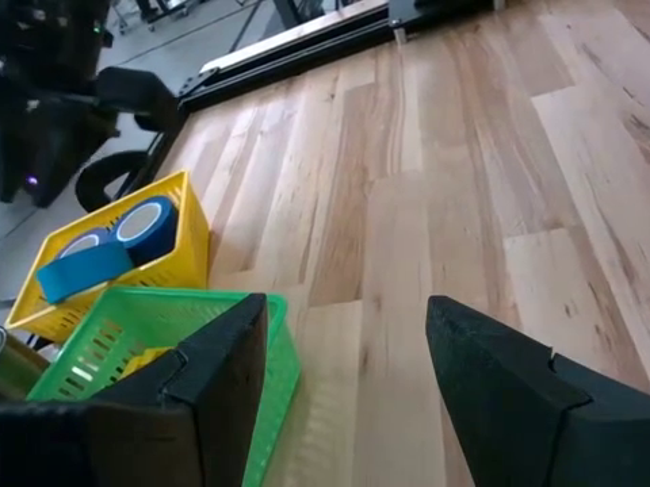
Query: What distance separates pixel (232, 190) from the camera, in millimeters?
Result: 451 mm.
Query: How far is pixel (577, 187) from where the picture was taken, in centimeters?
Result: 28.4 cm.
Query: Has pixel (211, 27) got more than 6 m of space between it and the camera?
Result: No.
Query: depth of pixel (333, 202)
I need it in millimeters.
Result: 372 mm.
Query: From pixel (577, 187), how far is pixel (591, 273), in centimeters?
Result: 7.1 cm.
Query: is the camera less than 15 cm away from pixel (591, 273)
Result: No.
